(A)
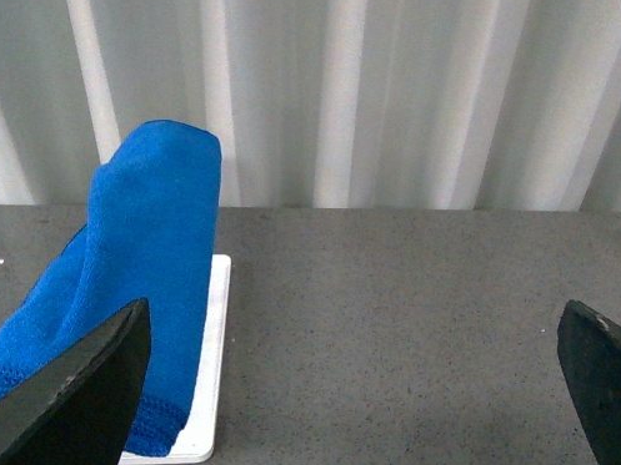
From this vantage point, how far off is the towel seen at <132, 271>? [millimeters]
About 310 millimetres.
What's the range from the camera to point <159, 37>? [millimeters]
About 573 millimetres.
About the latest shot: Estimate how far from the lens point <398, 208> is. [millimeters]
About 708 millimetres.
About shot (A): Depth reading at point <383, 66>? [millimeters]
About 596 millimetres.
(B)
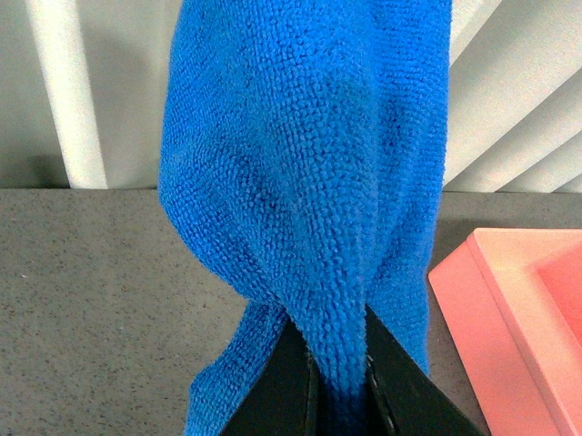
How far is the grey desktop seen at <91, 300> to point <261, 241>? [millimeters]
About 320 millimetres.
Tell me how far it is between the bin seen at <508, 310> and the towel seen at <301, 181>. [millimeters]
About 367 millimetres.
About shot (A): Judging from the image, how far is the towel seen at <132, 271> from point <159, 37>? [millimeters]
About 372 millimetres.
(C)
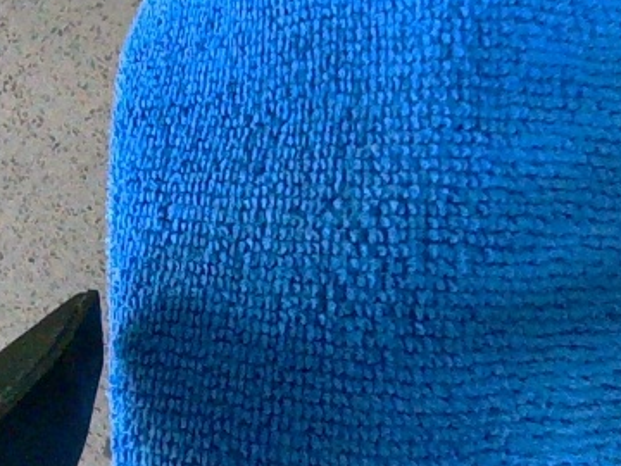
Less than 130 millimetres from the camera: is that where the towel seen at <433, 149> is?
Yes.
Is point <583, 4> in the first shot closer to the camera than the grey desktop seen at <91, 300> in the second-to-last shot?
No.
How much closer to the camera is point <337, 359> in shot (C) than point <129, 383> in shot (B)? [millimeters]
221 millimetres.
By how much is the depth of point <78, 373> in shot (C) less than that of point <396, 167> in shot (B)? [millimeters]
22 millimetres.
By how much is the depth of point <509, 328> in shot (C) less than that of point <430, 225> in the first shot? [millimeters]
582 millimetres.
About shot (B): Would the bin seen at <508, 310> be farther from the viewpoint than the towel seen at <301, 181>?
Yes.
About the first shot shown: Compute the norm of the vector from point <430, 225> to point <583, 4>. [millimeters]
About 318 millimetres.
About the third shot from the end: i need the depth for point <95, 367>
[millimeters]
About 78 millimetres.
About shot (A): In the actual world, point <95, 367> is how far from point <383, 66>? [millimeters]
About 576 millimetres.
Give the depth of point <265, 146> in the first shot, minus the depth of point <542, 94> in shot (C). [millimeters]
555 millimetres.
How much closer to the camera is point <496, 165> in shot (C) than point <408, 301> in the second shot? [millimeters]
31 millimetres.
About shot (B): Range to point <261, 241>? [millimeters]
About 84 millimetres.
